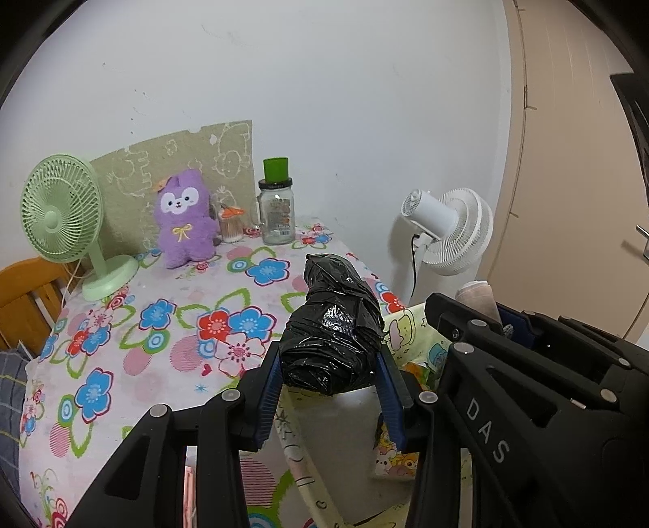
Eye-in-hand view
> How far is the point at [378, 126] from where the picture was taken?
60.8 cm
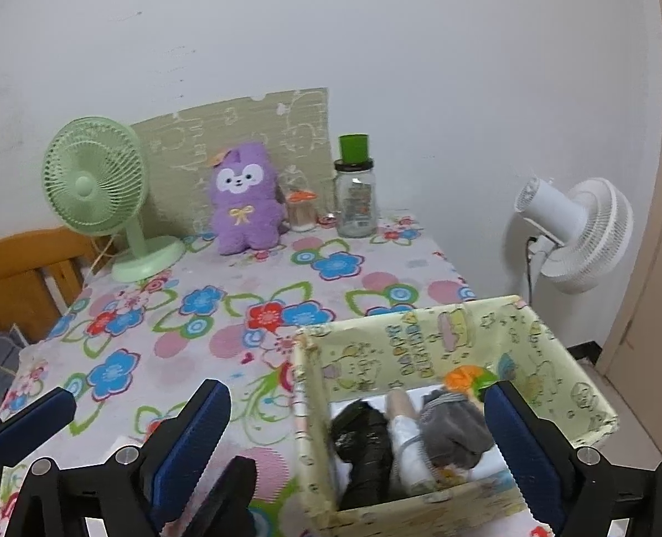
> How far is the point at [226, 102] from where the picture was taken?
62.4 cm
